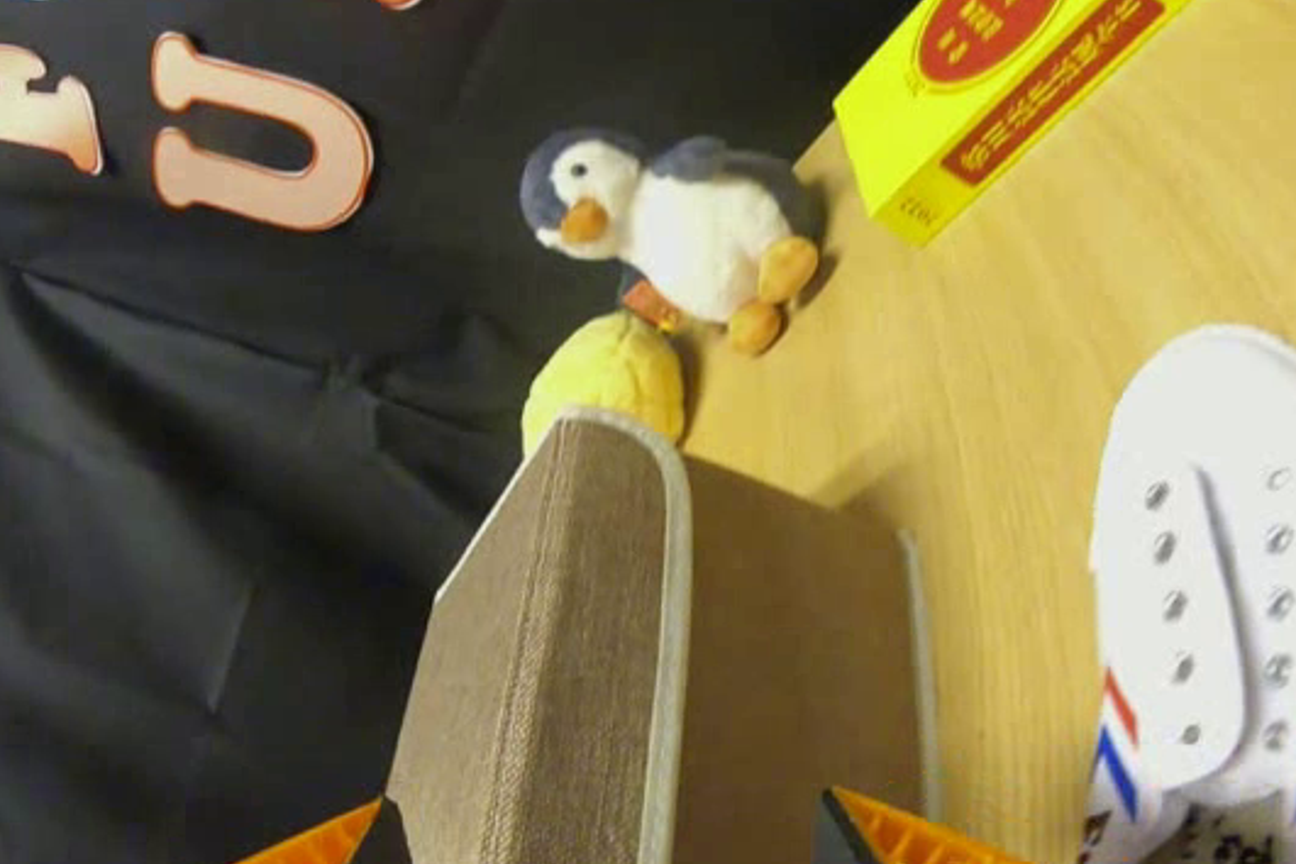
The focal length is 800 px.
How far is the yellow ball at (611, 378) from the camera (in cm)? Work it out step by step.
Real size ≈ 11.9 cm
Endpoints: (534, 384), (682, 374)
Size in the image = √((682 - 534)² + (384 - 374)²) = 148 px
Depth = focal length · real size / size in the image = 800 · 11.9 / 148 = 64.3 cm
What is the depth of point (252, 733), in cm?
91.6
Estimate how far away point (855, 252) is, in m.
0.494
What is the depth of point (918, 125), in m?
0.388
